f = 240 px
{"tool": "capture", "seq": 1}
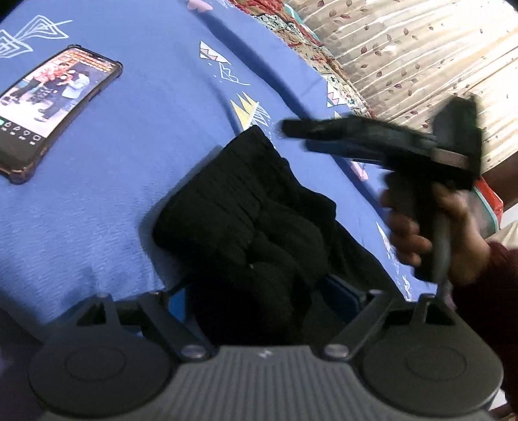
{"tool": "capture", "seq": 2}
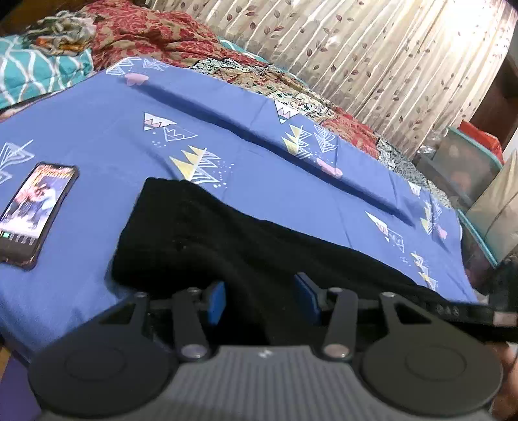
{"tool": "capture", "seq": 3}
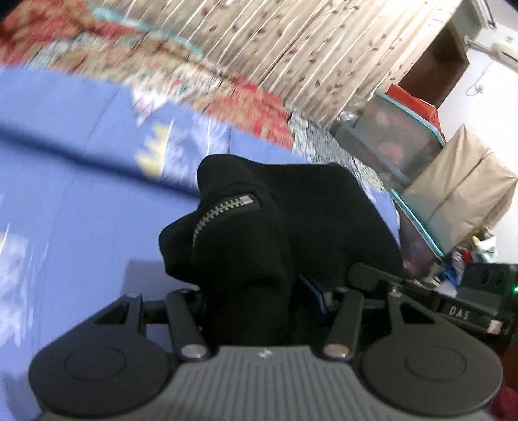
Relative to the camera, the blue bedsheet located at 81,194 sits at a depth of 25.5 cm.
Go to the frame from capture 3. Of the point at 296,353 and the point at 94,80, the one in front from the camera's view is the point at 296,353.
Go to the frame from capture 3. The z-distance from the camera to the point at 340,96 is 121.7 cm.
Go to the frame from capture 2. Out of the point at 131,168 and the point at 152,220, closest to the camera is the point at 152,220.
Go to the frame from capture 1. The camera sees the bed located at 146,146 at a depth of 15.9 cm.
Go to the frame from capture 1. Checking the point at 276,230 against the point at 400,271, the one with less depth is the point at 276,230.
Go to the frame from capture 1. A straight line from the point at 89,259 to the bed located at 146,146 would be 9.8 cm long.
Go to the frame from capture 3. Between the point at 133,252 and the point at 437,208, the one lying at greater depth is the point at 437,208.
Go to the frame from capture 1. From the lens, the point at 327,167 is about 49.6 cm away.
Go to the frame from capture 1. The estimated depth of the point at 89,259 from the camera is 9.9 cm.
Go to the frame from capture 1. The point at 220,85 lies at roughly 29.8 cm from the camera.
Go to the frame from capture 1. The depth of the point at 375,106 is 119.6 cm.
